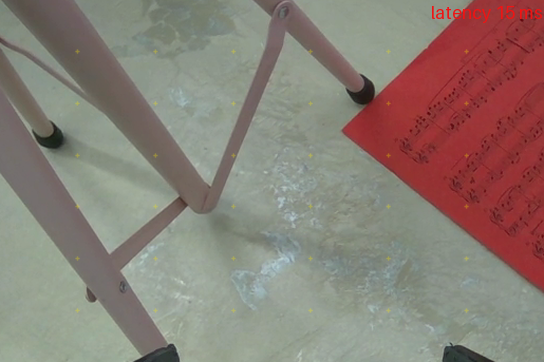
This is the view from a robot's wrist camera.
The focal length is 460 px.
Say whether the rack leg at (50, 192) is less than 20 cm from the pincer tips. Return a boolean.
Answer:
True
